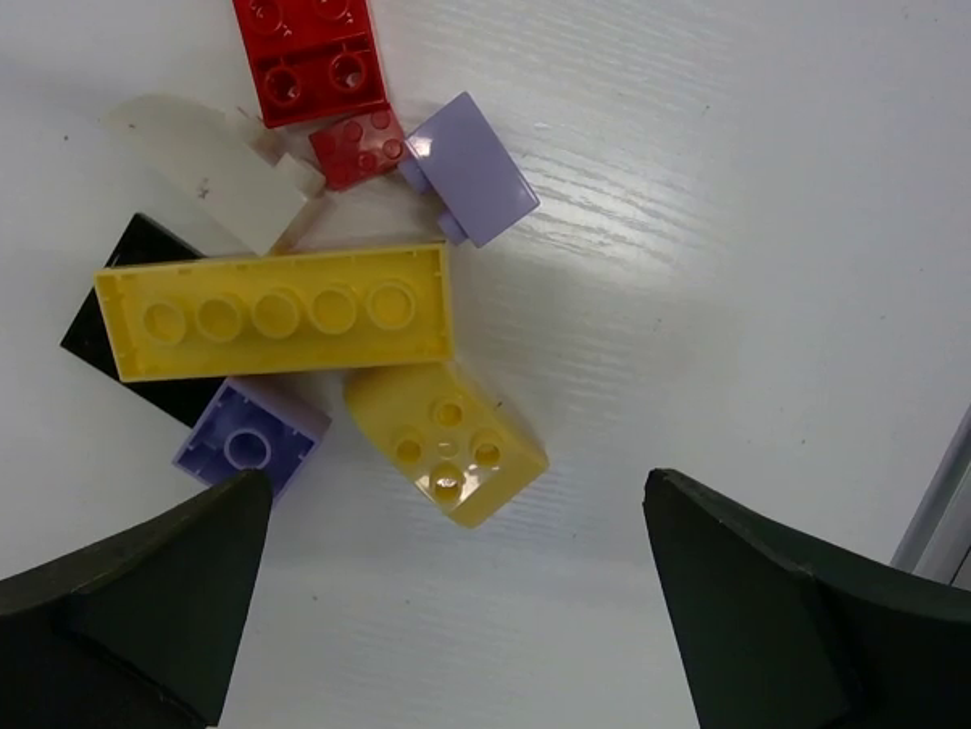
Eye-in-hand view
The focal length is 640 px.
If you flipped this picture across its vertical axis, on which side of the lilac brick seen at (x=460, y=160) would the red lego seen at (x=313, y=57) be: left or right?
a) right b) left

a) right

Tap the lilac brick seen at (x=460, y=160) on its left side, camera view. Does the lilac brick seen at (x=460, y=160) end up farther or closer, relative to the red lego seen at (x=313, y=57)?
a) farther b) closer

a) farther

